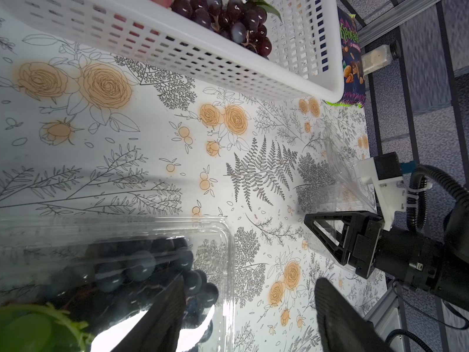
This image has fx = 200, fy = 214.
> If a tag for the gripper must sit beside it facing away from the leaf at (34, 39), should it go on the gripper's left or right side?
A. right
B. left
A.
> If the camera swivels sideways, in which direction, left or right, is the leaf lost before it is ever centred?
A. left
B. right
B.
